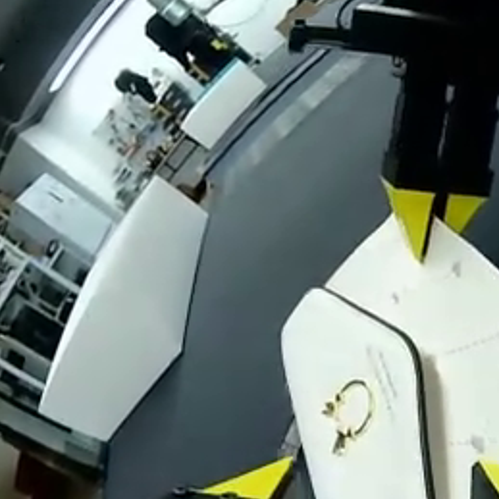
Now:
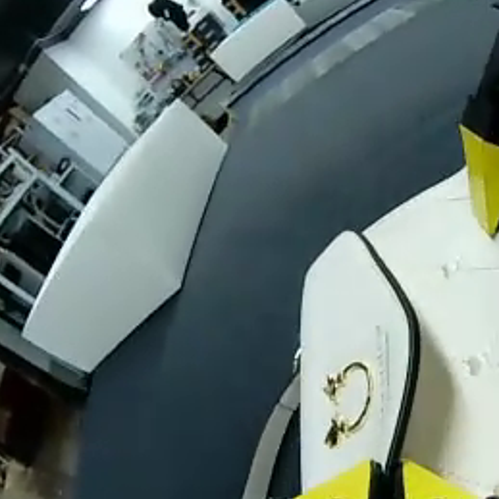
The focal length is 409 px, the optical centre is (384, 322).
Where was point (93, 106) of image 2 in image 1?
[73, 187]
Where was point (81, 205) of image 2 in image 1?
[76, 285]
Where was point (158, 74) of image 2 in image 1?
[133, 148]
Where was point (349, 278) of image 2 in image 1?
[323, 322]
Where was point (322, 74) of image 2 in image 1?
[286, 134]
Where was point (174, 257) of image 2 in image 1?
[172, 323]
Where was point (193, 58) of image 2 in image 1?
[164, 129]
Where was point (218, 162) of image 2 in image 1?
[202, 229]
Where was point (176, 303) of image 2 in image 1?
[180, 366]
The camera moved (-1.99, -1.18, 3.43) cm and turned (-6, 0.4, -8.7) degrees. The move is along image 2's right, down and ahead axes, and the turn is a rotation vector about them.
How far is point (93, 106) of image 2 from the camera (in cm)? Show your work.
Match in image 1: (73, 187)
Lens distortion: too large to triangulate
Depth ≈ 345.1 cm
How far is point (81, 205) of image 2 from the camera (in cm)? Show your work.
Match in image 1: (76, 285)
Lens distortion: too large to triangulate
Depth ≈ 296.5 cm
